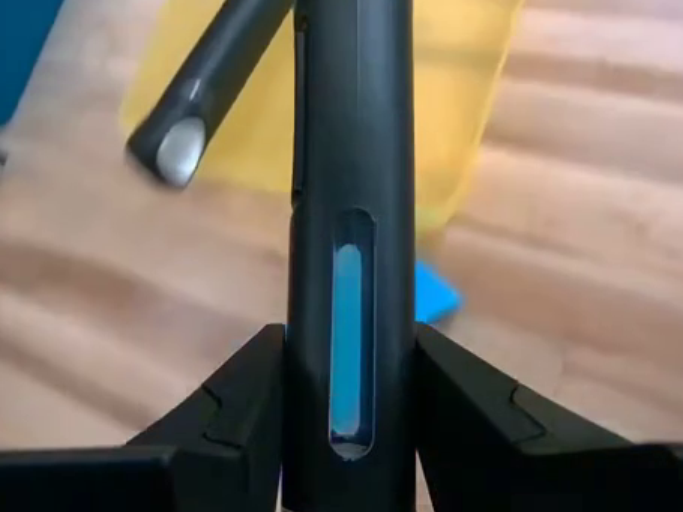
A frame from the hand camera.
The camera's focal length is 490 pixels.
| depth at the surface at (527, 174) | 0.266 m |
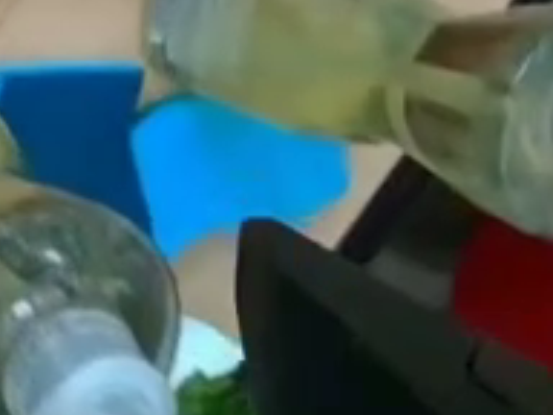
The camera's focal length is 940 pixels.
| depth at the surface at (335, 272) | 0.095 m |
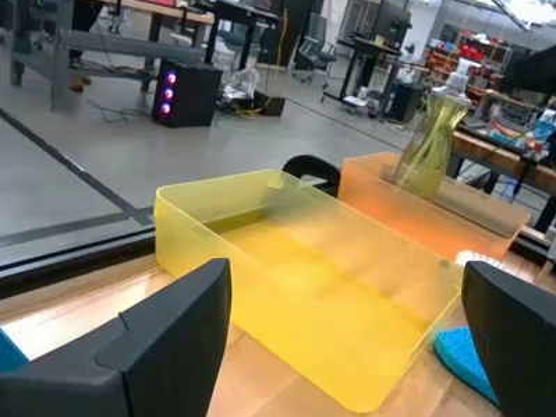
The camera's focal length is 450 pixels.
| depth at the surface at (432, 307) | 0.443 m |
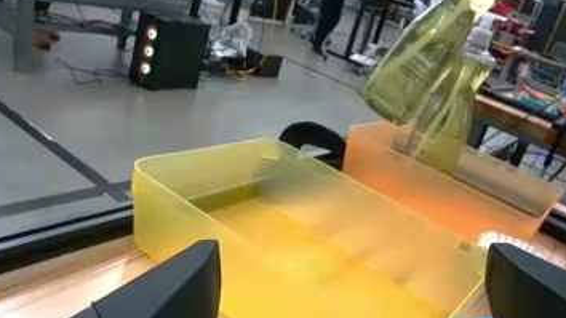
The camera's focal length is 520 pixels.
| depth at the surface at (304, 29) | 4.962 m |
